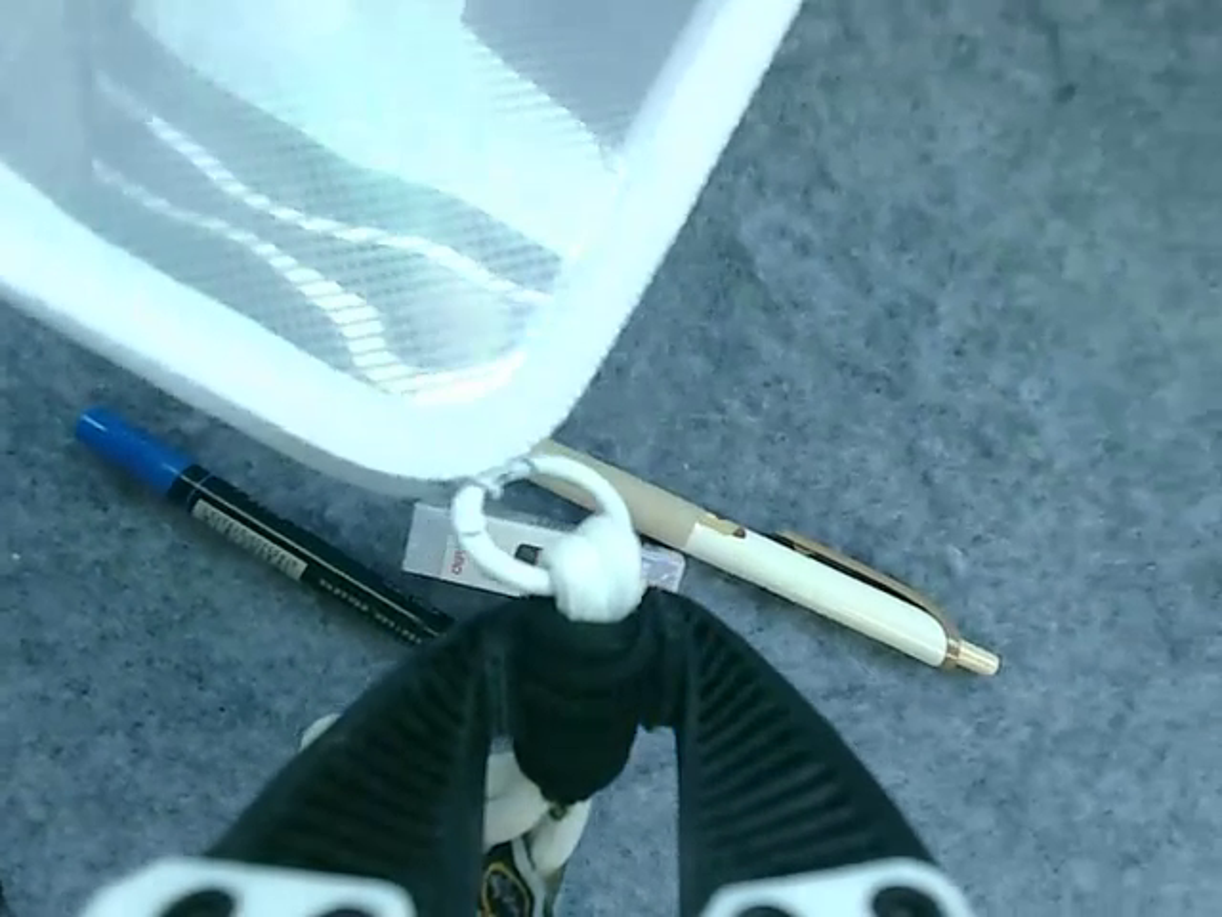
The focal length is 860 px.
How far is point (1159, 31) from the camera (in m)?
0.180
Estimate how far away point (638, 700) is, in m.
0.114
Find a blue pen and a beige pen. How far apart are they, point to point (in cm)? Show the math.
Blue pen: at (188, 486), depth ≈ 19.0 cm
Beige pen: at (804, 572), depth ≈ 19.1 cm
Difference across the image ≈ 13.7 cm
Depth difference = 19.1 − 19.0 = 0.1 cm
Straight-line distance = √(difference across the image² + depth difference²) = √(13.7² + 0.1²) = 13.7 cm
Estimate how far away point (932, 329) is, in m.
0.190
